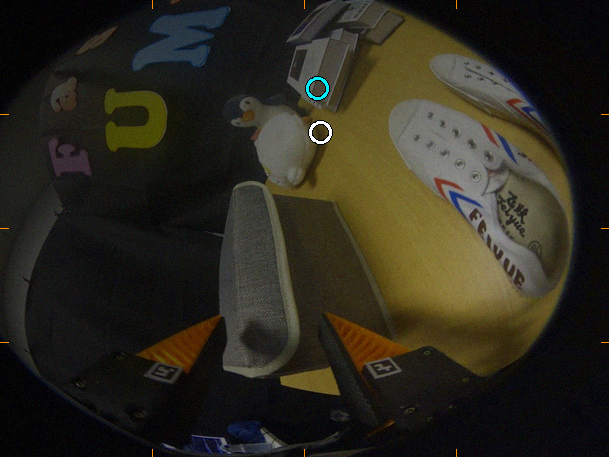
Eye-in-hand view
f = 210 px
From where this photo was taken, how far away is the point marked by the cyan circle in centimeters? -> 27.9
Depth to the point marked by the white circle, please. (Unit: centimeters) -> 42.0
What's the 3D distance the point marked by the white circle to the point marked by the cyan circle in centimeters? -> 14.4
